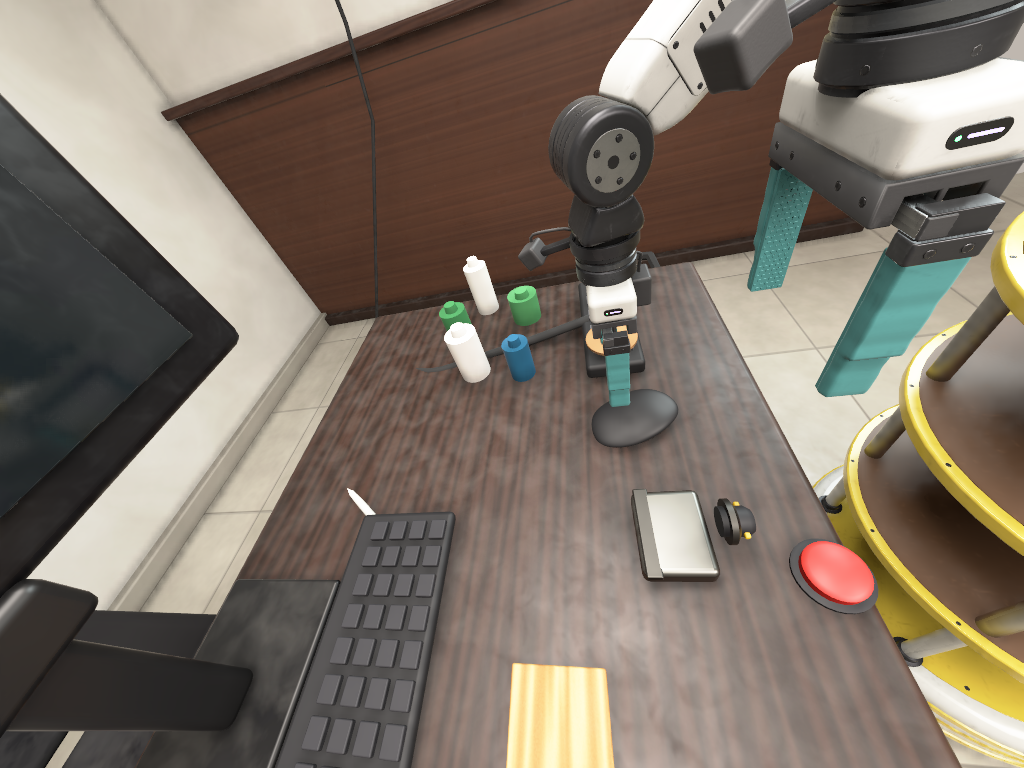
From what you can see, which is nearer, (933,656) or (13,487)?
(13,487)

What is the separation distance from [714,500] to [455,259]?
2078 millimetres

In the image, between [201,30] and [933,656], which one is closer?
[933,656]

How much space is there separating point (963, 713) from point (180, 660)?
121.6 centimetres

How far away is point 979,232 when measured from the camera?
0.487 feet

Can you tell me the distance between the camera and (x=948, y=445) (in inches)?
19.95

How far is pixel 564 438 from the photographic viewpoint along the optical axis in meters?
0.58

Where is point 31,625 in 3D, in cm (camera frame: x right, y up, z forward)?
(-36.3, -18.2, 27.3)

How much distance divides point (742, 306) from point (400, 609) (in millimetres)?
1912

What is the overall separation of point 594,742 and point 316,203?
2.47 m

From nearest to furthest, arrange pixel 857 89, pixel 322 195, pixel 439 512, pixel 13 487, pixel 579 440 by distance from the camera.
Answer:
pixel 857 89 < pixel 13 487 < pixel 439 512 < pixel 579 440 < pixel 322 195

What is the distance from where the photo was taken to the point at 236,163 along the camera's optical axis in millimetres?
1909

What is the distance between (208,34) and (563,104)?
1583 millimetres

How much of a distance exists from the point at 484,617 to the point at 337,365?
2.14 meters

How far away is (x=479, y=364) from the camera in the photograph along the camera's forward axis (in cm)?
69.4

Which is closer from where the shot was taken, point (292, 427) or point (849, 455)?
point (849, 455)

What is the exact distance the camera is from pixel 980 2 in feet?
0.42

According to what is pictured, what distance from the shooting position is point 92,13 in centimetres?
151.4

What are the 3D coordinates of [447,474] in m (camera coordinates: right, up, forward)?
(-0.105, -0.147, 0.586)

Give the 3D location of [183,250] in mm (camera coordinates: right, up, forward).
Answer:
(-1596, 649, 1754)

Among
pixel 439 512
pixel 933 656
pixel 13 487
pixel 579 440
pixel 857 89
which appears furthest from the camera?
pixel 933 656

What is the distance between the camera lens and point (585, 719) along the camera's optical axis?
1.141 ft

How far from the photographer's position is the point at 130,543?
143.5cm
